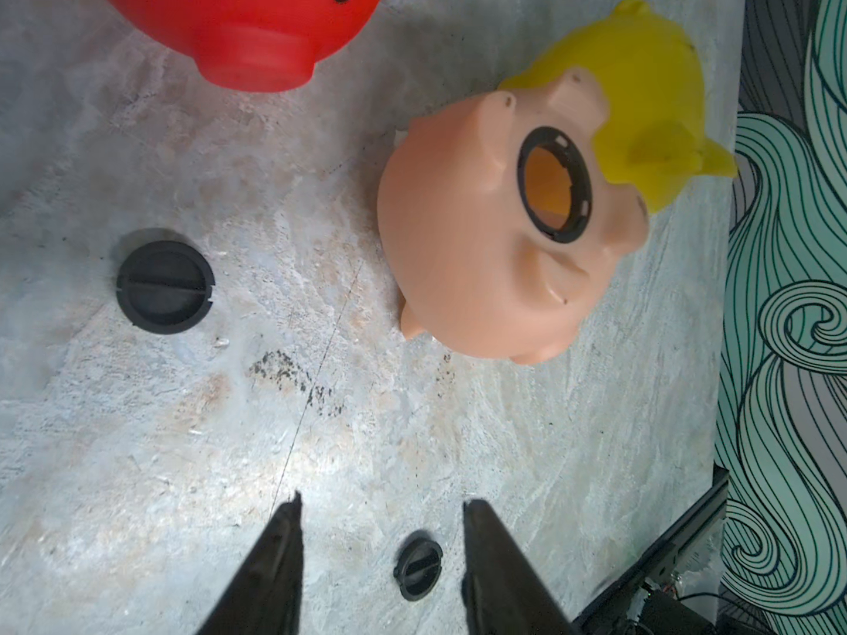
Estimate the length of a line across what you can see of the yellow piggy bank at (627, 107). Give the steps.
Real size ≈ 10.1 cm
Opposite edges: (572, 32), (684, 185)
Size in the image = sqrt((684 - 572)^2 + (185 - 32)^2) = 190 px
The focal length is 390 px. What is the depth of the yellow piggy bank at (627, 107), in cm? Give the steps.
Distance from the camera = focal length * real size / size in the image = 390 * 10.1 / 190 = 20.7 cm
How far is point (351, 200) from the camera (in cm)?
21.1
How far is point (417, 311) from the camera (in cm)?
18.2
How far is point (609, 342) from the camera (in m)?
0.377
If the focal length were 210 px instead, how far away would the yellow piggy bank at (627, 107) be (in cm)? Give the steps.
Distance from the camera = focal length * real size / size in the image = 210 * 10.1 / 190 = 11.2 cm
